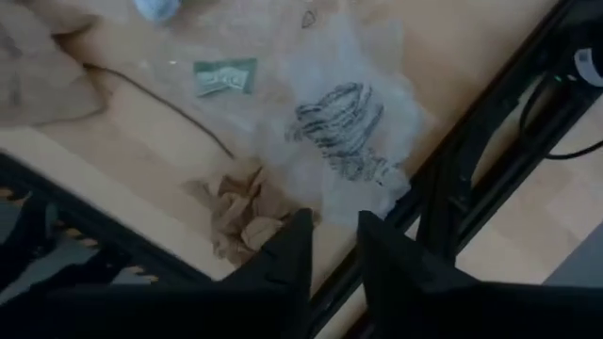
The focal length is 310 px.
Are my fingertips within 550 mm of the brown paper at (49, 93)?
yes
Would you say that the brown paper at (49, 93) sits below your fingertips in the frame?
no
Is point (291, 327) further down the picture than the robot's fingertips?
yes
